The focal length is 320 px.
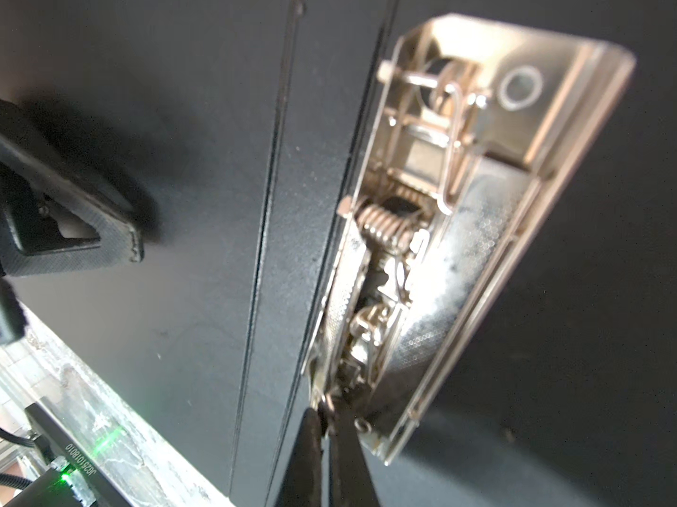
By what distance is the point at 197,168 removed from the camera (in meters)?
0.089

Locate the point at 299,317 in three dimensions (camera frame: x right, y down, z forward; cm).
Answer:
(-1.2, 1.7, 9.2)

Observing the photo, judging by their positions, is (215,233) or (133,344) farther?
(133,344)

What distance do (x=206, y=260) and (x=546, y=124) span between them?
0.310 feet

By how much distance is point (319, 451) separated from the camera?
76 millimetres

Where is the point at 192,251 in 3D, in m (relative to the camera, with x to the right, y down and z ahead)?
(-0.050, -0.001, 0.104)

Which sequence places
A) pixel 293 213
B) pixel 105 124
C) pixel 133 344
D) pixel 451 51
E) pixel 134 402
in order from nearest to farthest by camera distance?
pixel 451 51
pixel 293 213
pixel 105 124
pixel 133 344
pixel 134 402

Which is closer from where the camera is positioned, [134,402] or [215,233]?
[215,233]

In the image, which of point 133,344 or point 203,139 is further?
point 133,344

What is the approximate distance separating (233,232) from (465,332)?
6.6 cm

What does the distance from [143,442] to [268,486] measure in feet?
0.390

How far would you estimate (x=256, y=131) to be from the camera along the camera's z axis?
75mm

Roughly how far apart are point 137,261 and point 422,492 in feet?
0.370

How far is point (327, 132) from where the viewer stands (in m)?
0.067

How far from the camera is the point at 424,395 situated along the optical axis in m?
0.078

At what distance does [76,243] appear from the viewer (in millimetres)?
112

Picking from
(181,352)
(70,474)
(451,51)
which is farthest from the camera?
(70,474)

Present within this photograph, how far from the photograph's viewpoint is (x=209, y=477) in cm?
16.7

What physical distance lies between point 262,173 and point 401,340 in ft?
0.165

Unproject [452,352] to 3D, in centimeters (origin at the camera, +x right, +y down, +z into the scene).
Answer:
(2.4, 2.0, 7.1)

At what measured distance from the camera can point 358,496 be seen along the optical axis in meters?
0.064

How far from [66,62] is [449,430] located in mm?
156

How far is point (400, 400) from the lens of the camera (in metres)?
0.080
